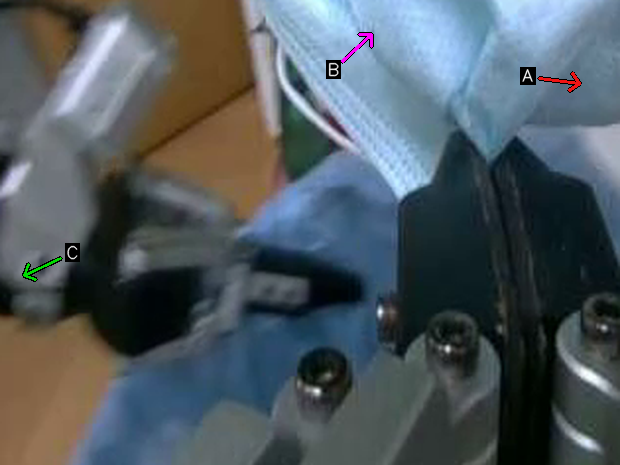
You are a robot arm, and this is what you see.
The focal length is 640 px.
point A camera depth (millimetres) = 123
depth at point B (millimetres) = 135
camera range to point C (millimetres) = 241
